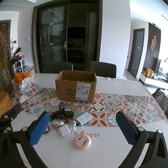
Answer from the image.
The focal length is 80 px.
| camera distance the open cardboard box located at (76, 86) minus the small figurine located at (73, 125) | 10.6 cm |
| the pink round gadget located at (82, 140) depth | 25.9 cm |
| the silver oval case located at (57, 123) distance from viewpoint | 33.0 cm |
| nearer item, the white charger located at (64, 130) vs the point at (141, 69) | The white charger located at (64, 130) |
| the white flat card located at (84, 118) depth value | 38.2 cm |
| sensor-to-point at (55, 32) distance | 143.7 cm |
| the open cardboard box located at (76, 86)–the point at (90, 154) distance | 35.1 cm |
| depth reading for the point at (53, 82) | 72.0 cm |
